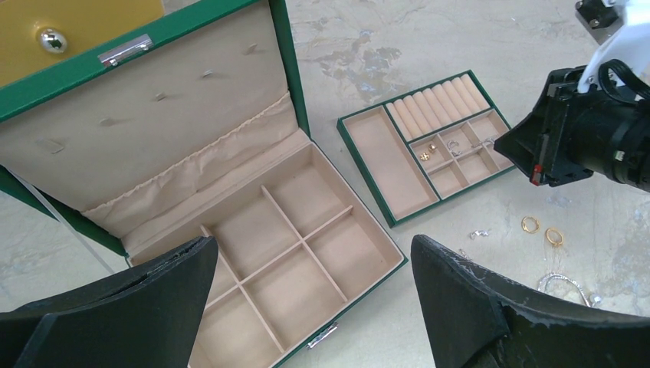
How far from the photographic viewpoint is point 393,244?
0.339 m

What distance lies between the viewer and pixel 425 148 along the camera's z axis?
1.458 feet

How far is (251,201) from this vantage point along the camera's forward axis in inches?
15.47

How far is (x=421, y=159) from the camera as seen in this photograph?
43.7cm

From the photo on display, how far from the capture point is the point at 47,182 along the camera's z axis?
0.239 m

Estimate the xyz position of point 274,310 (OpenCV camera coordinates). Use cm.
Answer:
(-6.1, 13.6, 36.2)

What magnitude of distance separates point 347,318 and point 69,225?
0.911 ft

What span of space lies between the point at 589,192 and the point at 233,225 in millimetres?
478

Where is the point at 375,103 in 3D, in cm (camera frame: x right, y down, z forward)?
(6.5, -11.8, 46.8)

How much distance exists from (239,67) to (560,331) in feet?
0.916

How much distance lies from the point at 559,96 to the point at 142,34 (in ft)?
0.999

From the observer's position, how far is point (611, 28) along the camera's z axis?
0.766 ft

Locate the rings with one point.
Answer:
(529, 224)

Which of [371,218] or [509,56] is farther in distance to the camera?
[509,56]

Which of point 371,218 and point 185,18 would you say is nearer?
point 185,18

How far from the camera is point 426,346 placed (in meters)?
0.367

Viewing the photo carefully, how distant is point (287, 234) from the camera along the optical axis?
1.283 ft

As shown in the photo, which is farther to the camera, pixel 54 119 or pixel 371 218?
pixel 371 218

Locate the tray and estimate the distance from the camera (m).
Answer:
(387, 164), 0.434 m
